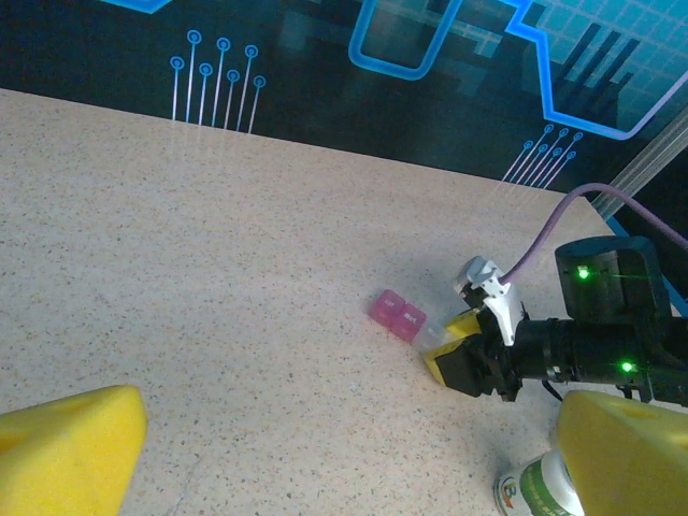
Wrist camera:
In camera coordinates, the surface at x=446, y=306 has a depth of 54 centimeters.
The distance from the camera to the surface at x=167, y=255 is 45 centimeters.
As far as I can tell, the surface at x=203, y=436 is 34 centimeters from the camera.
